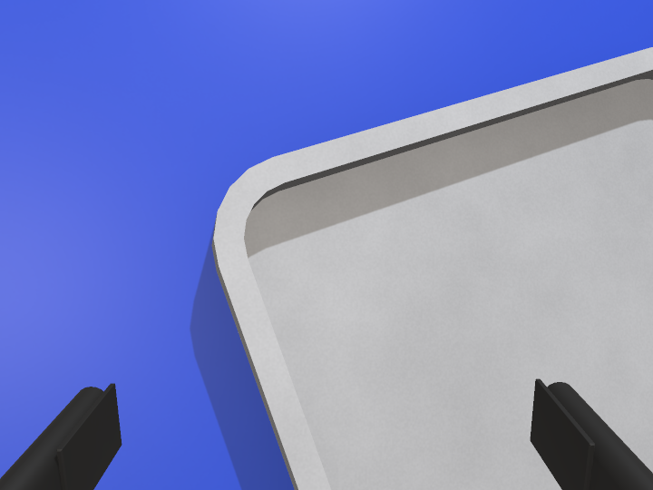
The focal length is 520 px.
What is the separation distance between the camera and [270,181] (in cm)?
13.5

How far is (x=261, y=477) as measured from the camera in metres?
0.135

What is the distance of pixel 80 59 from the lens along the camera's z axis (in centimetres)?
13.9

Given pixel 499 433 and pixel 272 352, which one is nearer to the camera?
pixel 272 352

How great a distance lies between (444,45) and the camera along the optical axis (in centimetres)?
16.9

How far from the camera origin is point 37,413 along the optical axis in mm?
124

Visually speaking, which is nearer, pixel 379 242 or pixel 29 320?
pixel 29 320

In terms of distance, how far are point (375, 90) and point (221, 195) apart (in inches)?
2.28

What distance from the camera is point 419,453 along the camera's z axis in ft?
0.469

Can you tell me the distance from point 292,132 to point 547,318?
0.312 ft

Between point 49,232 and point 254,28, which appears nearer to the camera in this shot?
point 49,232

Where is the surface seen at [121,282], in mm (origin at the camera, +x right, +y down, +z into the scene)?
(-53, 10, 133)

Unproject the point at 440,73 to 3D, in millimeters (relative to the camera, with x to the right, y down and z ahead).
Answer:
(36, -55, 167)

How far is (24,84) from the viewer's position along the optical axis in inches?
5.31

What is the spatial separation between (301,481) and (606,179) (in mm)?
135

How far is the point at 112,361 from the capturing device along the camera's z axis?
5.13 inches

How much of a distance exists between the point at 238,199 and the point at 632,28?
160 millimetres
